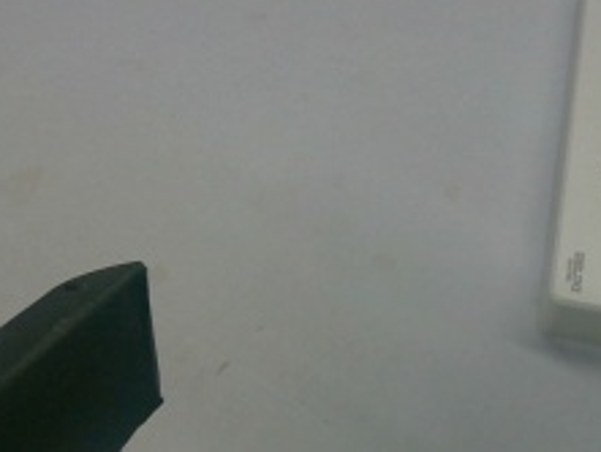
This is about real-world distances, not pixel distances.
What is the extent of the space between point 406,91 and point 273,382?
14.6 centimetres

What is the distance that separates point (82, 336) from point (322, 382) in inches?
5.36

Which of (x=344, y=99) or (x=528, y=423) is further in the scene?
(x=344, y=99)

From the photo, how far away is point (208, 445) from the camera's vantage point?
0.651ft

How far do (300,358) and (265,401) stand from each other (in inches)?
0.74

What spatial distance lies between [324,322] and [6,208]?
0.15 meters

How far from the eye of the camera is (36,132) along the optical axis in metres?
0.30

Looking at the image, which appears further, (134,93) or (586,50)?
(134,93)

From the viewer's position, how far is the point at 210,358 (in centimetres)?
21.6

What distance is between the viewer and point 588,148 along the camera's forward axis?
0.20 metres

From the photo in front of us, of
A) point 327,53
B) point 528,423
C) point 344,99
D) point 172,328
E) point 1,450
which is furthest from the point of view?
point 327,53

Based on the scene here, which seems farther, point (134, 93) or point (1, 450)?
point (134, 93)

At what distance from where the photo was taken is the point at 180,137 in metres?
0.28

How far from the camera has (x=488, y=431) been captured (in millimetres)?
182

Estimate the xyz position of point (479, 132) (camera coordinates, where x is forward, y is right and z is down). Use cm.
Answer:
(25.0, 7.8, -4.1)

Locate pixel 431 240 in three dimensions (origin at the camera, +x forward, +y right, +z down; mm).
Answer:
(225, 51, 6)

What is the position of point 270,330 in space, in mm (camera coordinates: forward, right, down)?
(217, -10, 38)

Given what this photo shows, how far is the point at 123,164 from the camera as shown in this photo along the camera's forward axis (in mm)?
278

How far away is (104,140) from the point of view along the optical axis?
289 millimetres

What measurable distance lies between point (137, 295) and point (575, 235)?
5.94 inches

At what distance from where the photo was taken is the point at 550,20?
281mm

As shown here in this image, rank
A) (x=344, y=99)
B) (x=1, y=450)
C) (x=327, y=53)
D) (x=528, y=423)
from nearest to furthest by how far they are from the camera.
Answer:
(x=1, y=450) < (x=528, y=423) < (x=344, y=99) < (x=327, y=53)

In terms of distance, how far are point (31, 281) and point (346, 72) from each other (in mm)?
164
